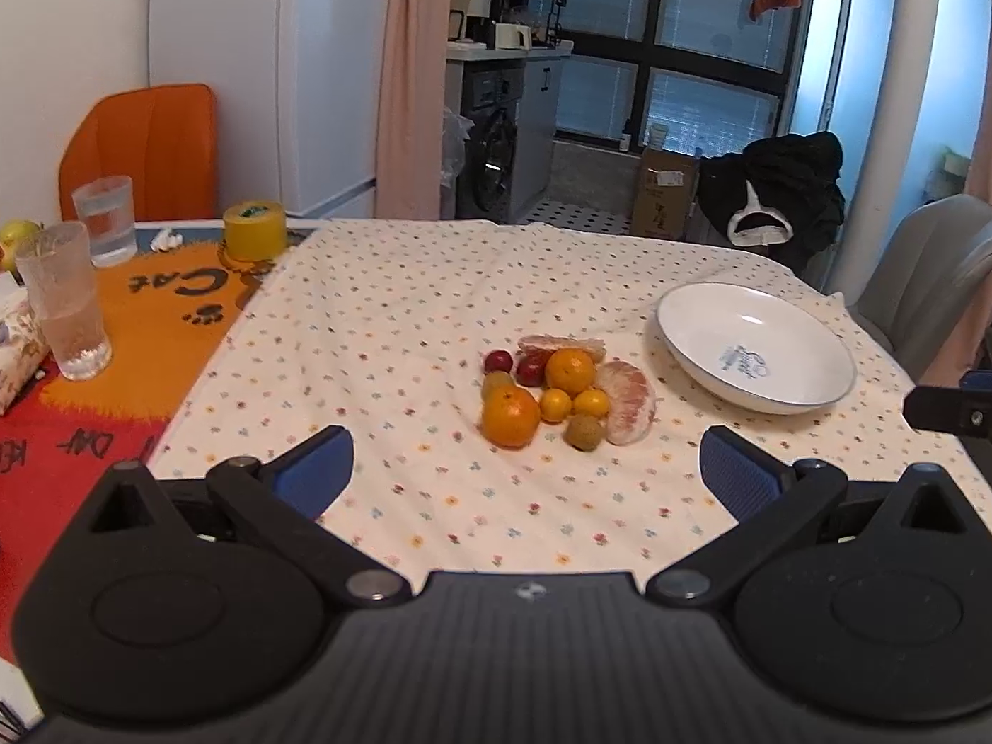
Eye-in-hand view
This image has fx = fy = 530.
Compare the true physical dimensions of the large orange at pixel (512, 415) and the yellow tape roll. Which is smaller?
the large orange
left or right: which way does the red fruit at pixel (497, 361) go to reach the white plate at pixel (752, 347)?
right
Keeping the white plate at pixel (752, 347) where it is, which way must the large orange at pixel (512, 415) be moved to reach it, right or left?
right
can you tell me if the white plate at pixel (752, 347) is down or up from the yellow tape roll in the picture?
down
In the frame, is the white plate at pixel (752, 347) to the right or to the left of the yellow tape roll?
right
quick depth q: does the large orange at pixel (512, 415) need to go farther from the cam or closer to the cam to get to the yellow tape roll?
farther
